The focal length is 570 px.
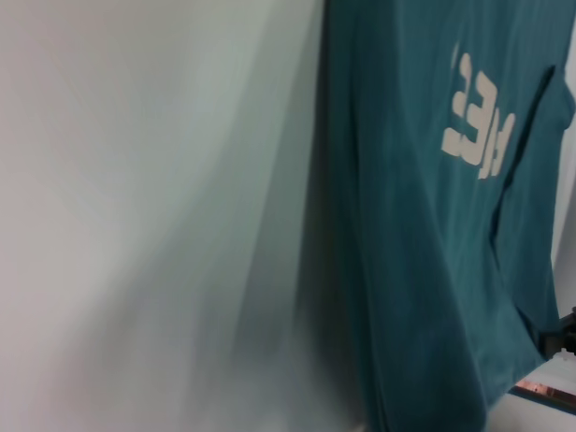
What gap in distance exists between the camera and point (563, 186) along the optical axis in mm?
771

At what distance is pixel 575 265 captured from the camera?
87.0cm

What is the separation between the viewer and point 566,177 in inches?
30.33

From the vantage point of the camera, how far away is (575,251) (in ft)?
2.860

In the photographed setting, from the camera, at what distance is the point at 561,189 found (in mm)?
759

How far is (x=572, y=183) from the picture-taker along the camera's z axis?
848 millimetres
